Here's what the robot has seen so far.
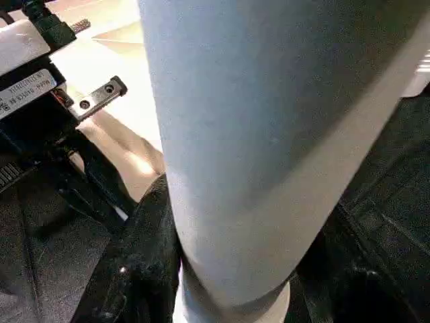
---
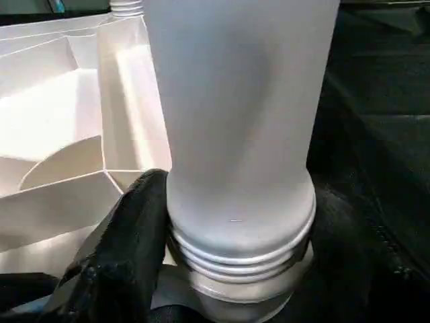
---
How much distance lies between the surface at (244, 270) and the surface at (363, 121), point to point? 21.1 centimeters
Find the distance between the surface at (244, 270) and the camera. 7.6 centimeters
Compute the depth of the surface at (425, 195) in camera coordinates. 16.6 centimeters
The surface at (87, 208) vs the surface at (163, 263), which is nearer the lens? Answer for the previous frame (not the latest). The surface at (163, 263)
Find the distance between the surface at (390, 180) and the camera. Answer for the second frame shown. 17.8 centimeters
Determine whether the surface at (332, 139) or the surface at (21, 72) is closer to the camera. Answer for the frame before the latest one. The surface at (332, 139)
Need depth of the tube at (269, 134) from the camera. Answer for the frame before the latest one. 4.6 centimeters
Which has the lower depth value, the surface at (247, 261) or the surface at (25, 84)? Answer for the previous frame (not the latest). The surface at (247, 261)
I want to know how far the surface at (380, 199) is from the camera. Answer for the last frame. 16.6 centimeters
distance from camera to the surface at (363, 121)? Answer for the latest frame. 23.2 centimeters
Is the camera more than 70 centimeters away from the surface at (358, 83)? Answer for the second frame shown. No
